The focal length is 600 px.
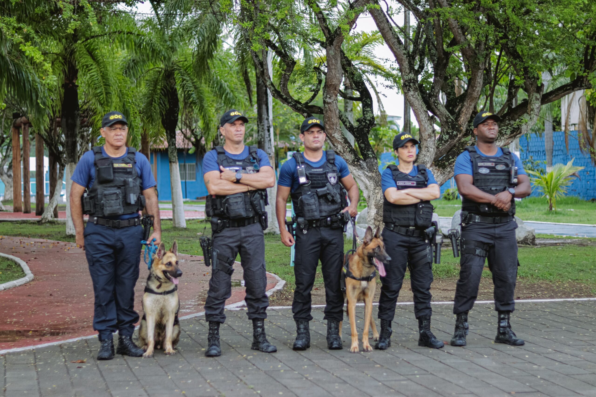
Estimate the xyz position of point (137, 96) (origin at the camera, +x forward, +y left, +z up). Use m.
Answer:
(20.42, 5.47, 3.47)

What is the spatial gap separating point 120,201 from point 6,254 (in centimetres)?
965

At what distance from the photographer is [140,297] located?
8.64 metres

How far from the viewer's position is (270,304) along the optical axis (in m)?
7.91

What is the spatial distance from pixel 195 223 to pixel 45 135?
21.4 feet

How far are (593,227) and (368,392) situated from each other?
61.0ft

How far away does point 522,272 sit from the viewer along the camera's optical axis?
10.5 meters

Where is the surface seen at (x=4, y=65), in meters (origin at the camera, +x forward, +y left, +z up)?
(11.37, 5.56, 2.52)

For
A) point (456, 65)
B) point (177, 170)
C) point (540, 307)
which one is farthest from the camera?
point (177, 170)

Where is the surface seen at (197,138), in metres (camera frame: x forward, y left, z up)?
(31.48, 5.29, 3.14)

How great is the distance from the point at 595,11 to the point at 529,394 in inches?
267

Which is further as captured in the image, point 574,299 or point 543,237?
point 543,237

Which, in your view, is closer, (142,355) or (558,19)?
(142,355)

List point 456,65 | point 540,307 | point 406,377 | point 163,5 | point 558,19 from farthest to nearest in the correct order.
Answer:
point 163,5 > point 456,65 > point 558,19 > point 540,307 > point 406,377

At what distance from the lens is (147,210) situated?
564 centimetres

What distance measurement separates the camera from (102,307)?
5398 millimetres

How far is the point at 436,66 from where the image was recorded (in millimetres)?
10406

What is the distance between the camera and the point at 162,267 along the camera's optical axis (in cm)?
528

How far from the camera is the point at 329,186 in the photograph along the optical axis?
569 cm

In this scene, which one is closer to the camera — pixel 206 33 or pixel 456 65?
pixel 456 65

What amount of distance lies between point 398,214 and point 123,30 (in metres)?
13.0

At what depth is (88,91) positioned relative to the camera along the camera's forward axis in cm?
1644

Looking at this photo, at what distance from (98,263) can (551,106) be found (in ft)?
102
